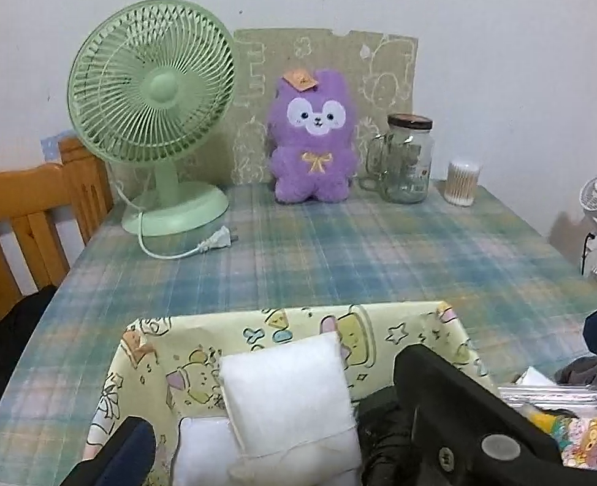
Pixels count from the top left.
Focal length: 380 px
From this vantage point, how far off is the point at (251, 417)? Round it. Roughly 7 inches.
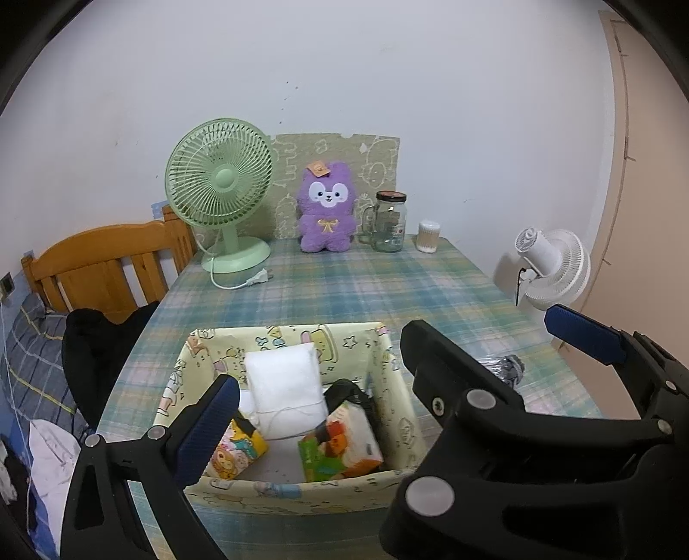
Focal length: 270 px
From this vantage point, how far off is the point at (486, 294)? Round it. Roughly 19 inches.
